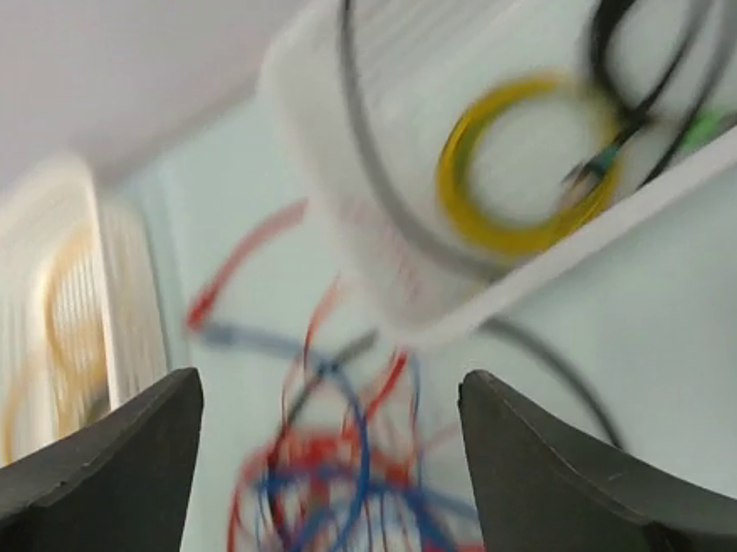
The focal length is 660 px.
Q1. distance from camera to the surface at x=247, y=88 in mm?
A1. About 633 mm

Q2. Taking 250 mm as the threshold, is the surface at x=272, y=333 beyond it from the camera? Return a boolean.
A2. True

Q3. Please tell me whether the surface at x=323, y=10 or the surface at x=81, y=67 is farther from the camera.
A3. The surface at x=81, y=67

